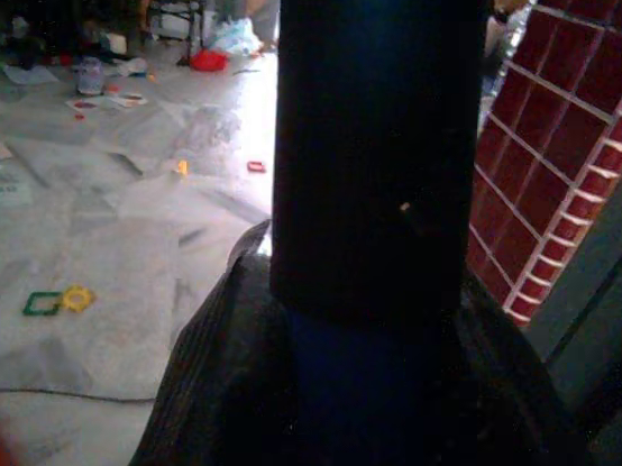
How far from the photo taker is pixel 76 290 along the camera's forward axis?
1105mm

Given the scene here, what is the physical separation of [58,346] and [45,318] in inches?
3.68

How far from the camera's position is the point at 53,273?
3.719 ft

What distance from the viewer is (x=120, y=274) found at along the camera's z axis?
117.9 centimetres

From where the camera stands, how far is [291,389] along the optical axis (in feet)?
0.197

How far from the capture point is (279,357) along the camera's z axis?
5.9 cm

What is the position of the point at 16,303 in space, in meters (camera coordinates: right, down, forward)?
(-0.677, 0.162, 1.039)

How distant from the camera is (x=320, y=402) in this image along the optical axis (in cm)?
6.2

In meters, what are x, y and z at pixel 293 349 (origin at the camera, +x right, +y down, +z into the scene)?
(-0.002, 0.015, 0.062)

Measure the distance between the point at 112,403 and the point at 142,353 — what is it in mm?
127

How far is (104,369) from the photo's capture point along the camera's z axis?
0.950m

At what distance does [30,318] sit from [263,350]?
115.6 centimetres

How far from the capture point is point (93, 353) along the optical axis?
97.7 cm

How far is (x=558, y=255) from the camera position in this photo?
43.7cm

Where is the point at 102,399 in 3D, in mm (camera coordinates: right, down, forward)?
(-408, 325, 899)
